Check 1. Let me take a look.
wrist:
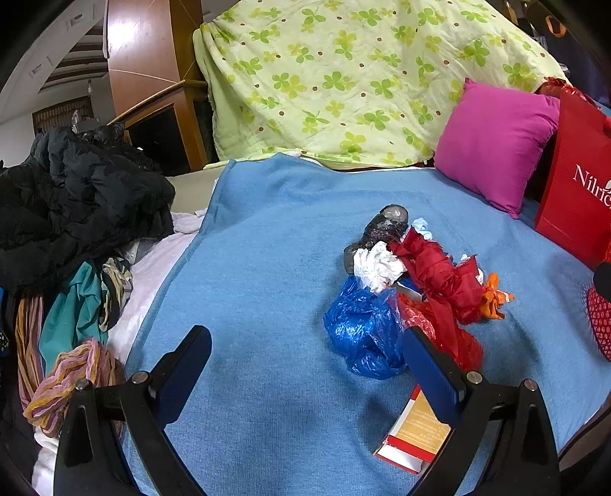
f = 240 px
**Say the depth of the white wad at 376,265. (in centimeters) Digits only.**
23.2

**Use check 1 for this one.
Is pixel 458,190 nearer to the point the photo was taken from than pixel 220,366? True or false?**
False

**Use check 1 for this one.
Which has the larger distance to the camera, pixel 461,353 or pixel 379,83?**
pixel 379,83

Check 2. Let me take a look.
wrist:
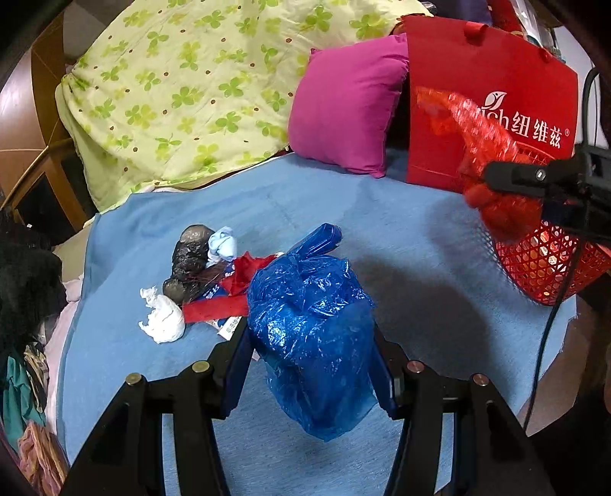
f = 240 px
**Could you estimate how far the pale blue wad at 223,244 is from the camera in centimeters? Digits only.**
25.8

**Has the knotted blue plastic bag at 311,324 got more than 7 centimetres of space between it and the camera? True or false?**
True

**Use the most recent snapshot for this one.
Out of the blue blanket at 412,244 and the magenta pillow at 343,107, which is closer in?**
blue blanket

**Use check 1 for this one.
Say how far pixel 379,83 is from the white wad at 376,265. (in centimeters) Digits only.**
89.7

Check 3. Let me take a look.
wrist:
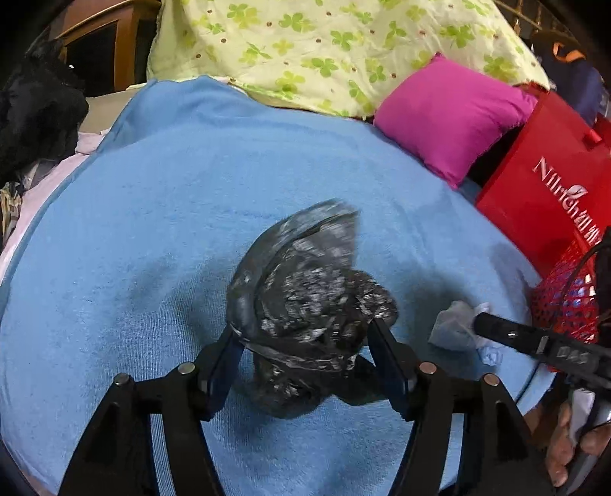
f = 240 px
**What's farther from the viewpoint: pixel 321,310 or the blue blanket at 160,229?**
blue blanket at 160,229

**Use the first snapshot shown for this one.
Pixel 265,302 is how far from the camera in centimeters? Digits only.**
30.1

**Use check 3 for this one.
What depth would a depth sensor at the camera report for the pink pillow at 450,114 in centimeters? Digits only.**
35.9

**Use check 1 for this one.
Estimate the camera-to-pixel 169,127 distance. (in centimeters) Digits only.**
69.4

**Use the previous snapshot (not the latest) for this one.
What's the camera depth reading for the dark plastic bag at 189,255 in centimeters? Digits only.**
26.4

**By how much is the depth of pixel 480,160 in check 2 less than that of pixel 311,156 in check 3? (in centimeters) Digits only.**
24.0

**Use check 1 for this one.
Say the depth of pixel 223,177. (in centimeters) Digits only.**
58.9

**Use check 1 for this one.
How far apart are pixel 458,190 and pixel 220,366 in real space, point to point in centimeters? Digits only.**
63.9

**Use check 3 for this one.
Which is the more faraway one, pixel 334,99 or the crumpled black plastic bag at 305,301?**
pixel 334,99

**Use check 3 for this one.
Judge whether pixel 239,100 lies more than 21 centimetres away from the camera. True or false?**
True

